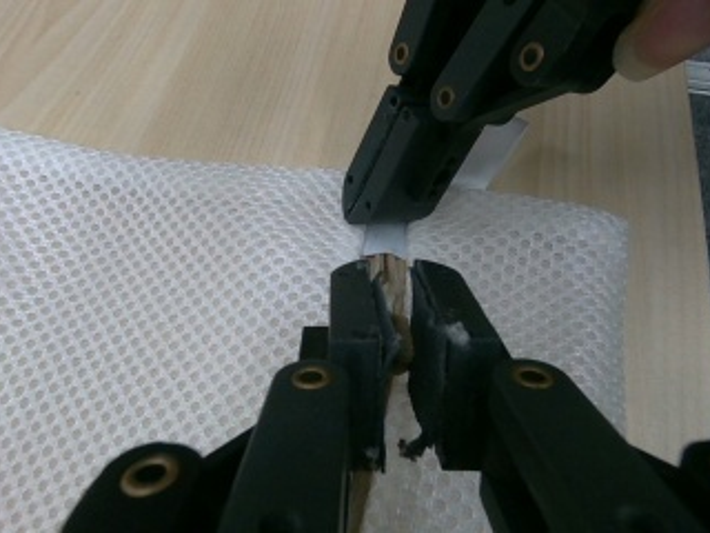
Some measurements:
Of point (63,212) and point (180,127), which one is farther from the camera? point (180,127)
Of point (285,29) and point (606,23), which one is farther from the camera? point (285,29)
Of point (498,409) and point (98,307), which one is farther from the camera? point (98,307)
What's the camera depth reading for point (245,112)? 17.9cm
